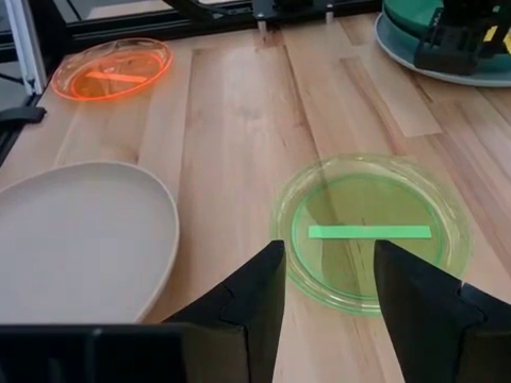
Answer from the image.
### Is the large cream round plastic plate seen at (71,237) within reach for the gripper fingertips if they can only go 100 millimeters in a straight line? (yes/no)
no

### With fingertips that can travel 450 millimeters in a straight line, would the gripper fail to reach the neon-green plate seen at (364,197)? (yes/no)
no

